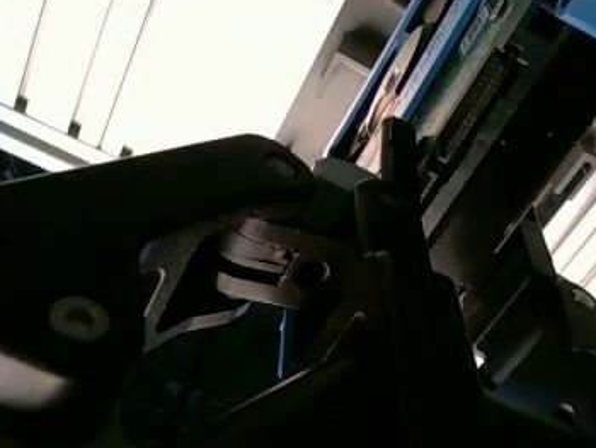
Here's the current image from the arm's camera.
**How far is pixel [157, 38] from me, looking through this camera? A rough figure will do.**
475 millimetres

**At what distance from the camera does pixel [593, 401] appear? A rough figure will do.**
89 millimetres

**How far away from the viewer does pixel [302, 41] sit? A rough figure will do.**
459 millimetres

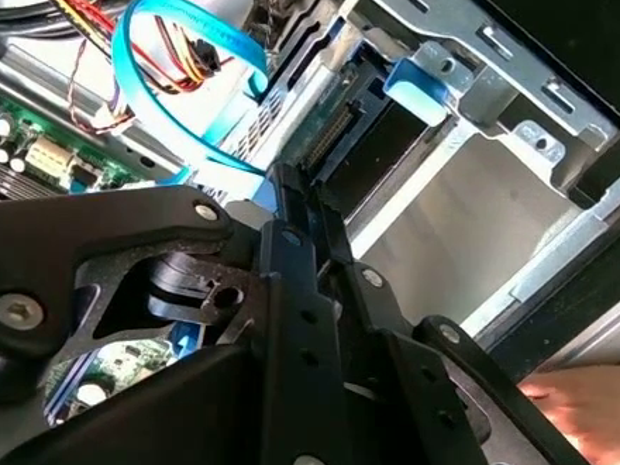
**How far is pixel [64, 148] from me, looking through this camera? A rough figure will do.**
284 millimetres

**At what distance from the camera does pixel [431, 241] appear? A rough figure will do.**
252 millimetres

**How far away from the viewer does pixel [290, 227] sit? A rough figure will do.**
124 millimetres

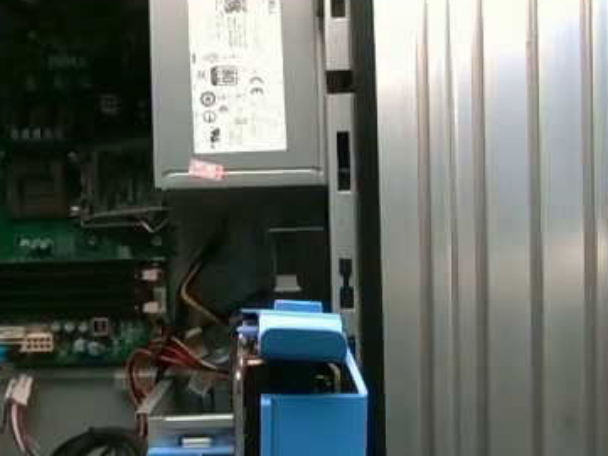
**How far is pixel [462, 258] from me, looking through this camera? A rough figure will do.**
481 millimetres

**At what distance from the camera does pixel [373, 335] appear? A rough figure will do.**
298 millimetres

**How far away from the viewer does pixel [278, 426] sit? A rough figure will do.**
120 millimetres

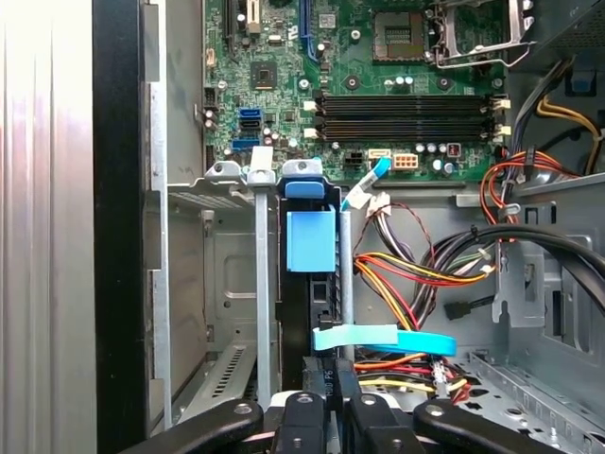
**How far is pixel [474, 384] from me, looking through this camera? A rough figure will do.**
265 millimetres

**At what distance from the camera does pixel [315, 76] appear? A rough figure will do.**
303 millimetres

**How far away from the viewer does pixel [149, 153] sit? A rough figure will do.**
151 millimetres

